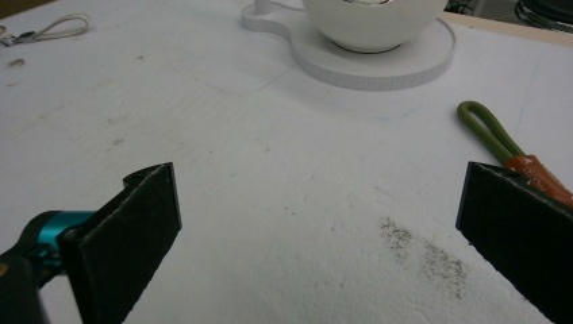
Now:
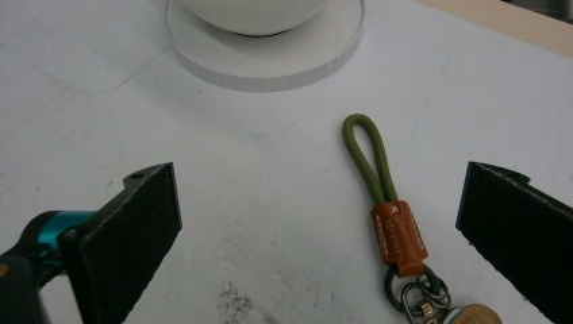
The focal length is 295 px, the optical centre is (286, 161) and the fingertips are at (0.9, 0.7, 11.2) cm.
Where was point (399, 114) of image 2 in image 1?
[504, 103]
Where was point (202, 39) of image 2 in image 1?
[326, 56]
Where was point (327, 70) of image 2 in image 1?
[432, 75]
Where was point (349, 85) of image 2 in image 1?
[452, 86]
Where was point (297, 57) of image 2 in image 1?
[408, 64]
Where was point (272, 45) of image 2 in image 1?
[384, 58]
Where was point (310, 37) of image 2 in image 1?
[414, 51]
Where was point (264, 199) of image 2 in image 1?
[401, 160]
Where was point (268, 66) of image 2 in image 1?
[385, 70]
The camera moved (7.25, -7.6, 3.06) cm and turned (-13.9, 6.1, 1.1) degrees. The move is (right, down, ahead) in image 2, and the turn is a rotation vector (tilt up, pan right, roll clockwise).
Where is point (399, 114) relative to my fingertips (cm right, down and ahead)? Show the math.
In image 1: (504, 103)
Lens distortion: small
Without the rotation = (504, 103) rotated by (13.9, -6.1, -1.1) degrees = (472, 27)
Shift in y = 27 - 114 = -87 px
Pixels from centre = 27 - 161 = -134 px
Depth = (focal length * move down - pixels from centre * move ahead) / shift = (295 * (-7.6) - (-134) * 3.06) / (-87) = (-2242 - (-410.04)) / (-87) = -1831.96 / (-87) = 21.1 cm
Right of the camera = (x - centre x) * depth / focal length = (399 - 286) * 21.1 / 295 = 8.1 cm
Down from the camera = (y - centre y) * depth / focal length = (114 - 161) * 21.1 / 295 = -3.4 cm
From the fingertips = (right, down, depth) - fingertips = (8.1, -3.4, 21.1) - (0.9, 0.7, 11.2) = (7.2, -4.1, 9.9) cm
Between the fingers? no
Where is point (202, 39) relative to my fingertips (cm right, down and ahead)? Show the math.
In image 1: (326, 56)
Lens distortion: small
Without the rotation = (326, 56) rotated by (13.9, -6.1, -1.1) degrees = (294, -33)
Shift in x = 294 - 202 = 92 px
Pixels from centre = 294 - 286 = 8 px
Depth = (focal length * move right - pixels from centre * move ahead) / shift = (295 * 7.25 - 8 * 3.06) / 92 = (2138.75 - 24.48) / 92 = 2114.27 / 92 = 23.0 cm
Right of the camera = (x - centre x) * depth / focal length = (202 - 286) * 23.0 / 295 = -6.5 cm
Down from the camera = (y - centre y) * depth / focal length = (39 - 161) * 23.0 / 295 = -9.5 cm
From the fingertips = (right, down, depth) - fingertips = (-6.5, -9.5, 23.0) - (0.9, 0.7, 11.2) = (-7.4, -10.2, 11.8) cm
Between the fingers? no
